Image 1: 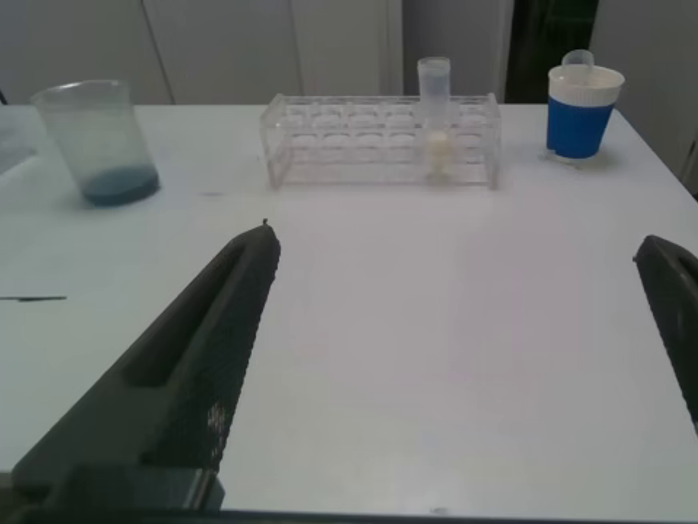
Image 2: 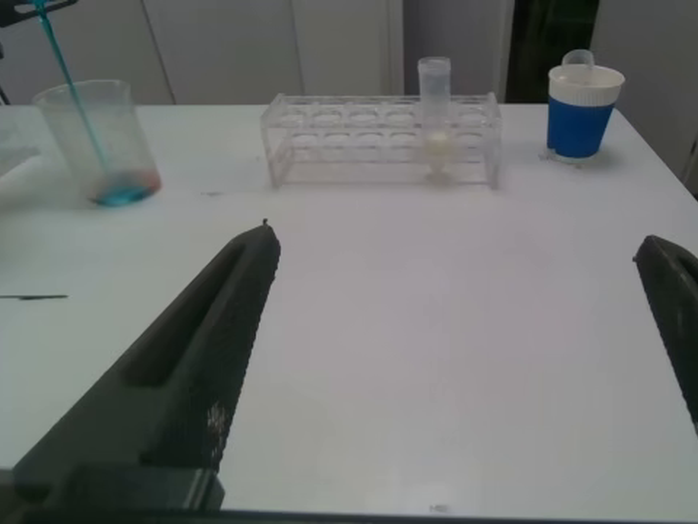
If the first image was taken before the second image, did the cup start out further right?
No.
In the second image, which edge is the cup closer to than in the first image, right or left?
Right.
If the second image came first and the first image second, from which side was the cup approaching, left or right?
Right.
